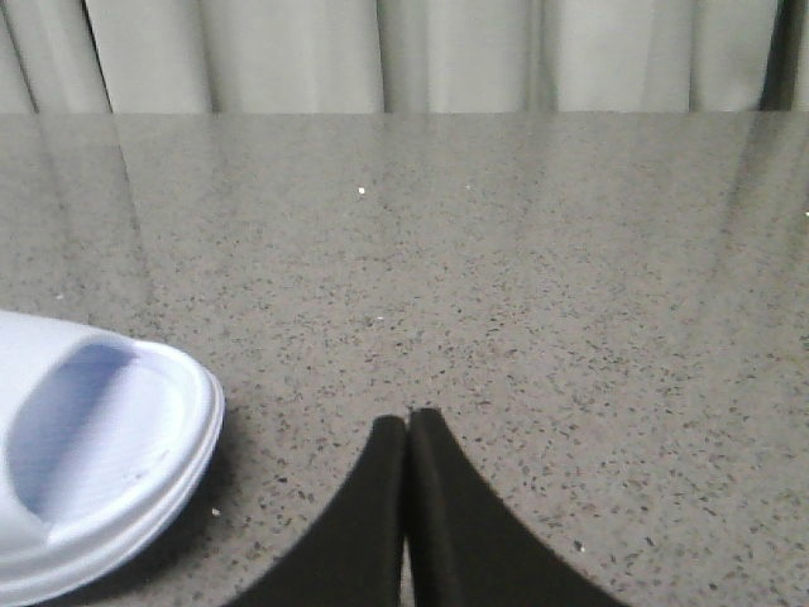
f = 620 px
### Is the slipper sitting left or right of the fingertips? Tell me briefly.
Easy: left.

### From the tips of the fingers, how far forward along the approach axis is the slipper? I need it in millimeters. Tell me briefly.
78mm ahead.

